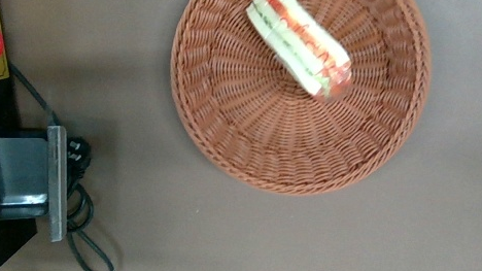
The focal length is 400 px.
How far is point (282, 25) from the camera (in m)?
0.413
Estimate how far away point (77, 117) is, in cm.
54.0
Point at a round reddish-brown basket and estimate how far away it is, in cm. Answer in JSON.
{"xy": [280, 140], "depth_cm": 52.0}
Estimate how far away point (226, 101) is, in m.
0.509
